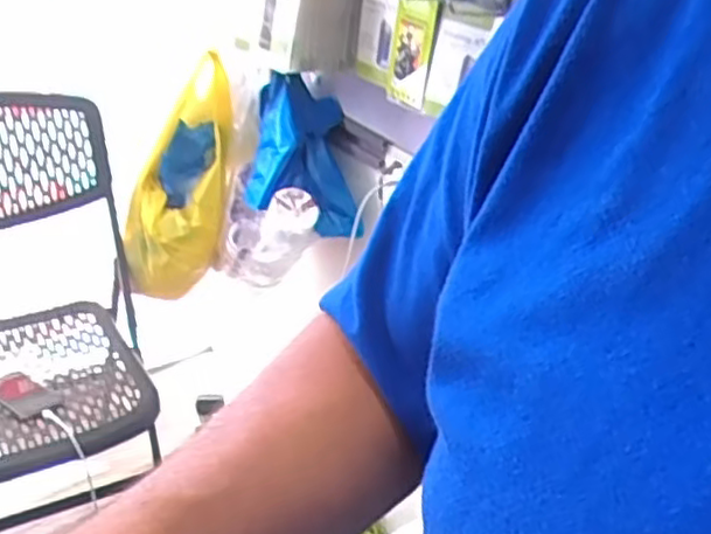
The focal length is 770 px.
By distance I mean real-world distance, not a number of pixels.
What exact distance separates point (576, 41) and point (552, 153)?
0.108ft

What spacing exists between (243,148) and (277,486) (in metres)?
1.273

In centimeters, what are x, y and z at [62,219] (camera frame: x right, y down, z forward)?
(-54.0, -8.8, 140.3)

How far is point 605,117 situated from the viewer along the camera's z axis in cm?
21.5

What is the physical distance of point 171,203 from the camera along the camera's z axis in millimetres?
1420

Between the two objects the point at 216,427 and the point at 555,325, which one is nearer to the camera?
the point at 555,325

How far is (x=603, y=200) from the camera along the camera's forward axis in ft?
0.665

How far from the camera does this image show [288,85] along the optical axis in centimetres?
140.8

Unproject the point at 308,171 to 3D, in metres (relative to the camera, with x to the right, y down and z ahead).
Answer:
(-0.086, -0.176, 1.410)

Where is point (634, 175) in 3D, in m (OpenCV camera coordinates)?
(0.071, -0.023, 0.199)

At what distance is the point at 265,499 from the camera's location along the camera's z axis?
0.293 metres

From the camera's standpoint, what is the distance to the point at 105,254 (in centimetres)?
148.2

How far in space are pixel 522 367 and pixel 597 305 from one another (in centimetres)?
2.5

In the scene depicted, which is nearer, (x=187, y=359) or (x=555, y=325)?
(x=555, y=325)

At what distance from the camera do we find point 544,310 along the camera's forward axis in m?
0.203

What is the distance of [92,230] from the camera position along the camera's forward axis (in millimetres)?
1432

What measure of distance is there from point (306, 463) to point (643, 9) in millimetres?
206

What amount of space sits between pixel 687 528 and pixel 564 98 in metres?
0.121

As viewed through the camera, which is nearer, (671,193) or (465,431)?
(671,193)

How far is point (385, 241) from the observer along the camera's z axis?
353 millimetres

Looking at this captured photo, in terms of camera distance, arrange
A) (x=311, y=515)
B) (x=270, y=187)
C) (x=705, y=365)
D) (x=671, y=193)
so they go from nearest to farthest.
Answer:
(x=705, y=365), (x=671, y=193), (x=311, y=515), (x=270, y=187)

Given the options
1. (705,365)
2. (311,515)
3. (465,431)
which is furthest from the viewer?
(311,515)

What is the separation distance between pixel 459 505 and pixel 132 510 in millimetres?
114
